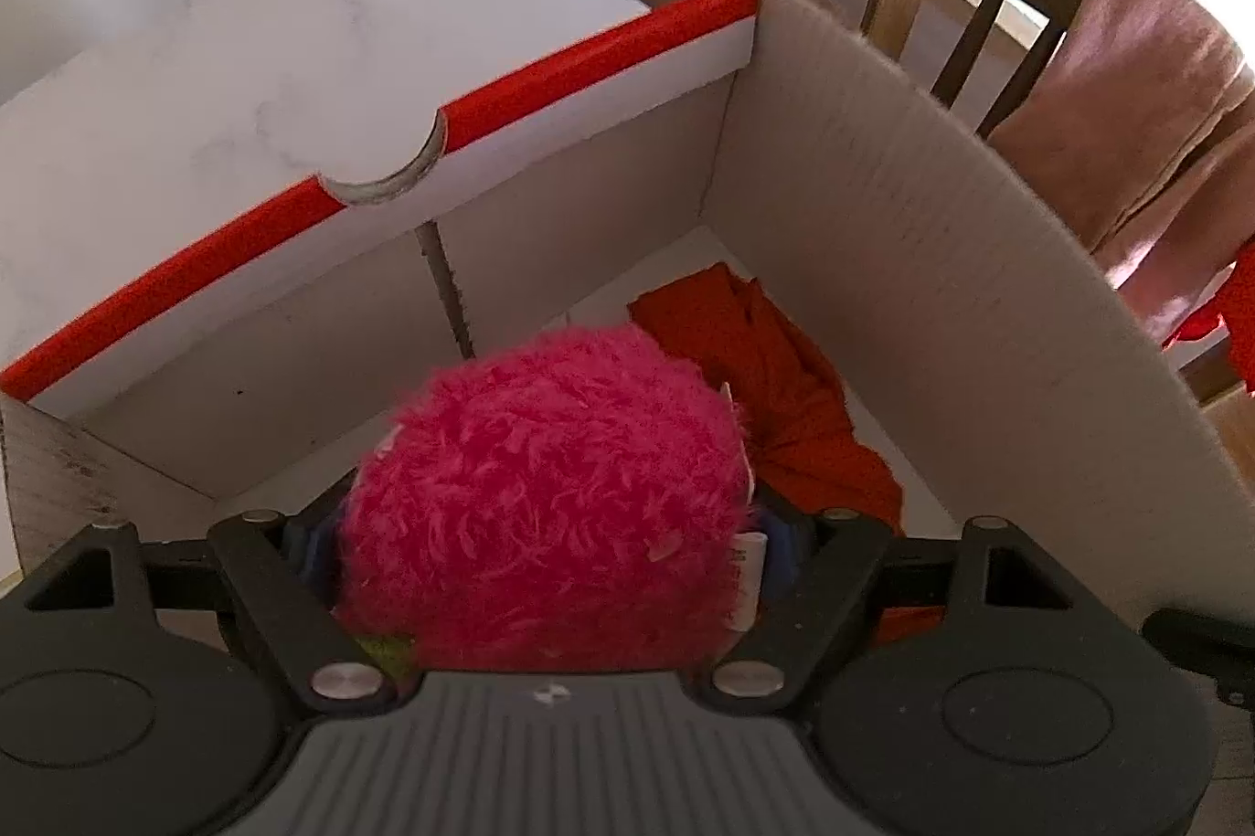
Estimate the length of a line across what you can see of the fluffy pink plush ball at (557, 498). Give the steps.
Real size ≈ 6.8 cm
Endpoints: (347, 498), (749, 498)
Apparent size = 749 − 347 = 402 px
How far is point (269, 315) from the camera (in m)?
0.147
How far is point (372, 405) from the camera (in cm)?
21.0
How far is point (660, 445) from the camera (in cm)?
10.8
